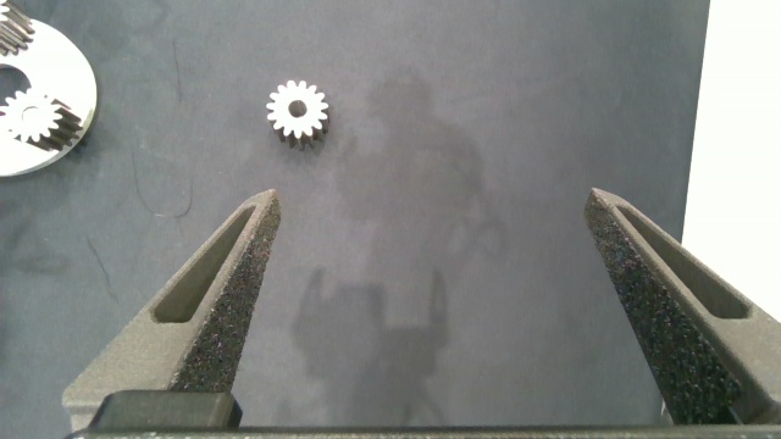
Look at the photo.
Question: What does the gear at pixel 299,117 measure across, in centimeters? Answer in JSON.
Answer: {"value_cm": 4.7}

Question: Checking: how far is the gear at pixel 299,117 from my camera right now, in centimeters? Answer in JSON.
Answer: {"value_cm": 34.5}

